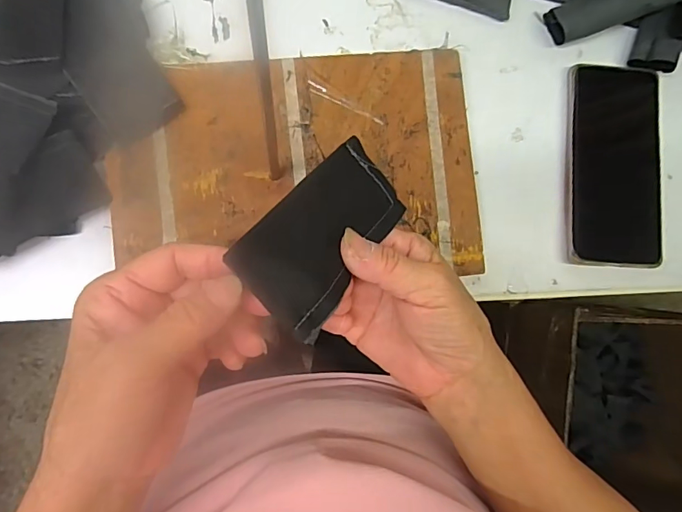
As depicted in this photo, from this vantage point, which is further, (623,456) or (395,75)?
(623,456)

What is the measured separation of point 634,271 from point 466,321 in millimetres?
215

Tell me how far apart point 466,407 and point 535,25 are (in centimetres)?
31.8

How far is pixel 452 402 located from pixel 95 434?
17.9 cm

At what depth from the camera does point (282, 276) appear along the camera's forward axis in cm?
21.0

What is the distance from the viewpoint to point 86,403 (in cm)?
17.2

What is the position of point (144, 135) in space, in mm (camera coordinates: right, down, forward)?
(-143, -87, 327)

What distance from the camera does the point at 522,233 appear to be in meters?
0.37

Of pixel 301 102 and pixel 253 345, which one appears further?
pixel 301 102

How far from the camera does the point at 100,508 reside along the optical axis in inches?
7.34

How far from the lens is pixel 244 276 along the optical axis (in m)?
0.20

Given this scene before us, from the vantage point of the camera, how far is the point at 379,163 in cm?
35.2

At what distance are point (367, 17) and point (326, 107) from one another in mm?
87

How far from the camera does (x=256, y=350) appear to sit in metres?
0.21

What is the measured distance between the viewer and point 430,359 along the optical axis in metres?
0.25

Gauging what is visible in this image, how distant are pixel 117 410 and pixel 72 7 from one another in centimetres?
29.6

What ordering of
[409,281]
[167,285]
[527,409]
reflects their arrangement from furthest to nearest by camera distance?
[527,409], [409,281], [167,285]

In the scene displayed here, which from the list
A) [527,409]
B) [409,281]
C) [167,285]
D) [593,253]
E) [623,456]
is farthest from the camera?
[623,456]

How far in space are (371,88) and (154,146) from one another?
168 mm

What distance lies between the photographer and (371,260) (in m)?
0.23

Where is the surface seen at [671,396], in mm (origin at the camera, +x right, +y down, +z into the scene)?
(615, 262, 895)

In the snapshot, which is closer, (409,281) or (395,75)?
(409,281)

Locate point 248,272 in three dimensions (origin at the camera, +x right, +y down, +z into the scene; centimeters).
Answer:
(-4.1, 0.7, 20.3)
